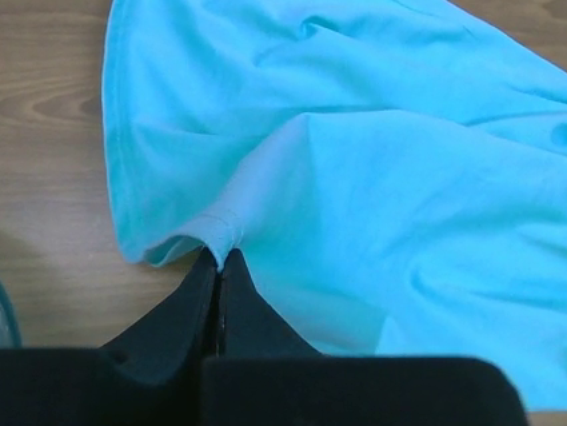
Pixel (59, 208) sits 29.8 cm from the camera.
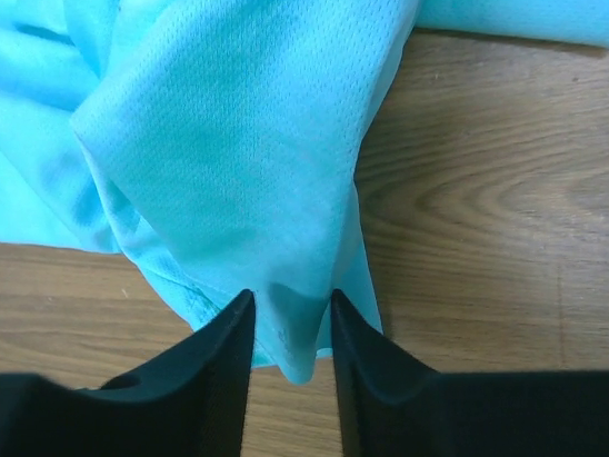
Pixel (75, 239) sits 19.6 cm from the camera.
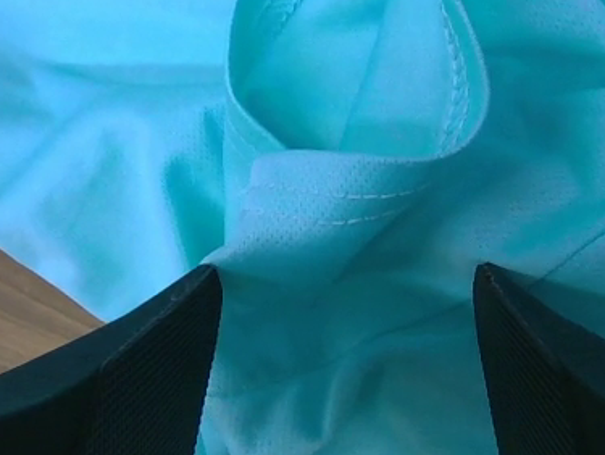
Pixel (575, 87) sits 13.8 cm from the camera.
